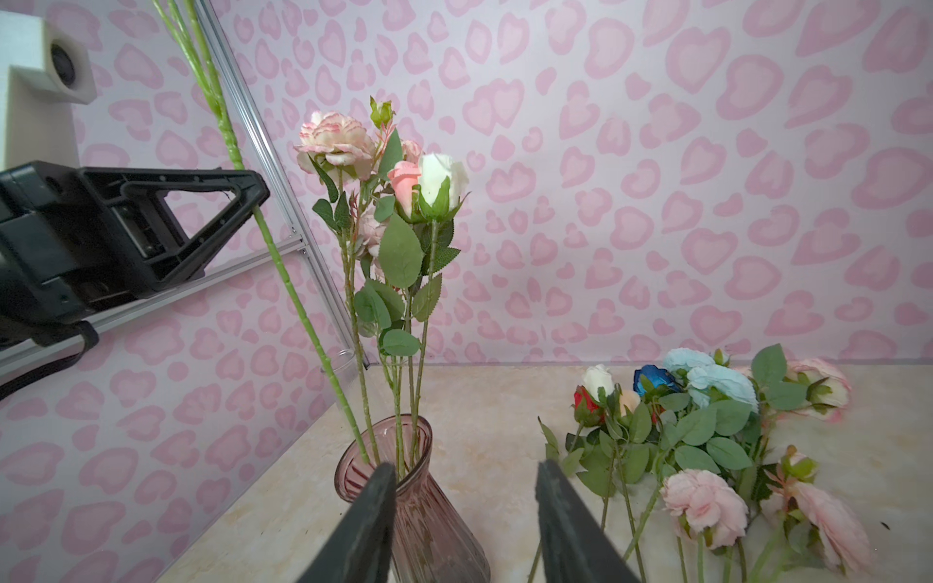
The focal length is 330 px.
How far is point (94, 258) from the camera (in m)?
0.16
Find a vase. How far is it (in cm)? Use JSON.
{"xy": [435, 547], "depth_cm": 32.1}
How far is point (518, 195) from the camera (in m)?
0.64
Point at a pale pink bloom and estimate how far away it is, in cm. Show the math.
Pixel: (698, 494)
Edge pixels: (686, 521), (730, 487)
Size in pixels = √((730 − 686)² + (521 − 487)²) = 56 px
True size ≈ 5.6 cm
Distance from the camera = focal length × true size / size in pixels = 330 × 5.6 / 56 = 33.0 cm
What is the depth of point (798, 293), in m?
0.51
